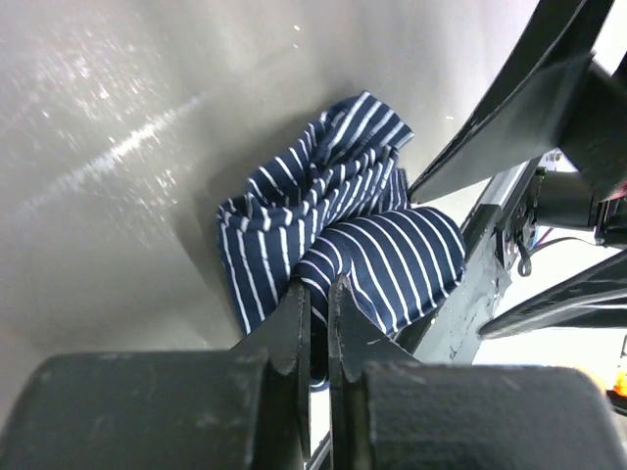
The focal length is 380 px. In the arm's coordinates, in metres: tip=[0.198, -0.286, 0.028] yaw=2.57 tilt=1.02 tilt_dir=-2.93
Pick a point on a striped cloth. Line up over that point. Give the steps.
Striped cloth: at (323, 212)
Where the gripper would land: (283, 273)
Gap right in the picture ~ -0.002 m
Gap up in the picture ~ 0.029 m
Picture right, in the arm's axes = (cos(yaw), sin(yaw)) = (cos(2.57), sin(2.57)) = (-0.841, 0.541)
Picture up, in the arm's axes = (-sin(yaw), cos(yaw)) = (-0.541, -0.841)
Move = gap right * picture right + gap up * picture up = -0.002 * (-0.841, 0.541) + 0.029 * (-0.541, -0.841) = (-0.014, -0.025) m
Target = tip + move = (0.198, -0.286) + (-0.014, -0.025) = (0.184, -0.311) m
Length of the move = sqrt((-0.014)**2 + (-0.025)**2) = 0.029 m
Lined up to begin with (within 0.02 m)? 0.029 >= 0.02, so no
